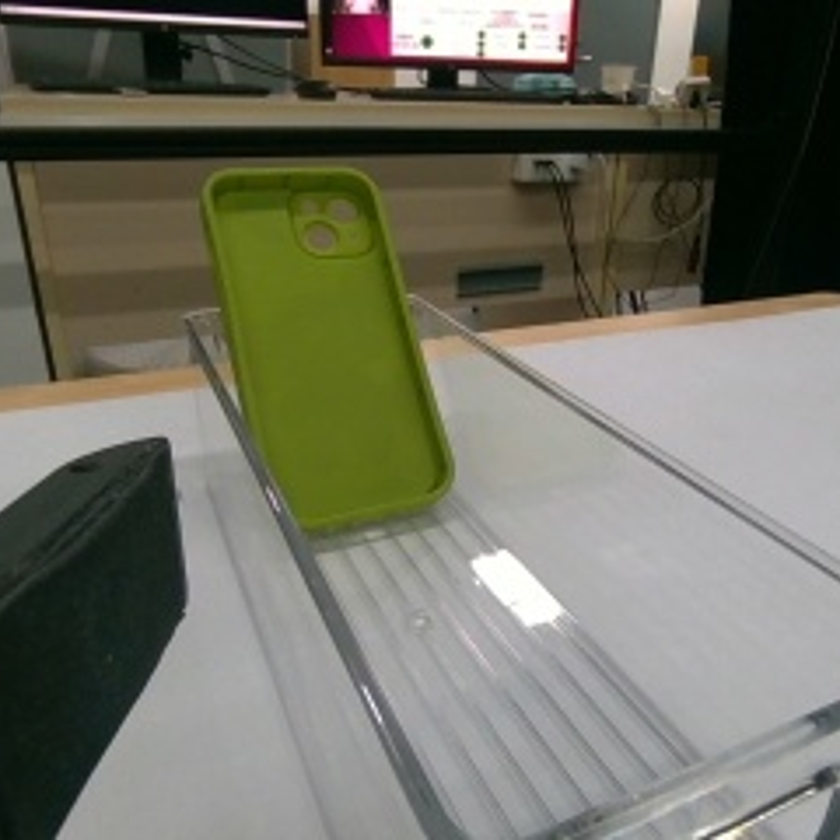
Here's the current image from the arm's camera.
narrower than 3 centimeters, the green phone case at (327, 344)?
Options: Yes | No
No
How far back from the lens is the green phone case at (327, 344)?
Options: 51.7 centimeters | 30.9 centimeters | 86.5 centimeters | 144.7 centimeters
30.9 centimeters
